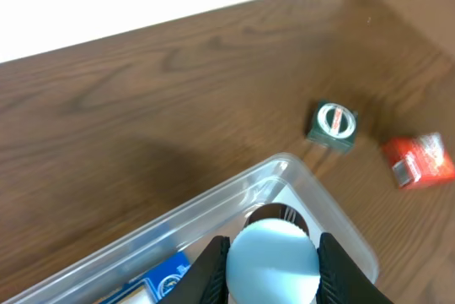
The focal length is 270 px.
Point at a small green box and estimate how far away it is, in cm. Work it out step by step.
Location: (334, 126)
Edge pixels: (313, 119), (356, 133)
Size in pixels = sqrt((356 - 313)**2 + (133 - 119)**2) = 45 px
Real size ~ 6.5 cm
Distance = focal length * real size / size in pixels = 270 * 6.5 / 45 = 39.0 cm
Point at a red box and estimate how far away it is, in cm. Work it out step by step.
Location: (424, 168)
Edge pixels: (393, 172), (444, 150)
Size in pixels = sqrt((444 - 393)**2 + (172 - 150)**2) = 56 px
Real size ~ 8.3 cm
Distance = focal length * real size / size in pixels = 270 * 8.3 / 56 = 40.0 cm
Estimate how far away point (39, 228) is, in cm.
26.3
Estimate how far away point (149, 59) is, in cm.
39.9
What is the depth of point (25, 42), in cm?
34.3
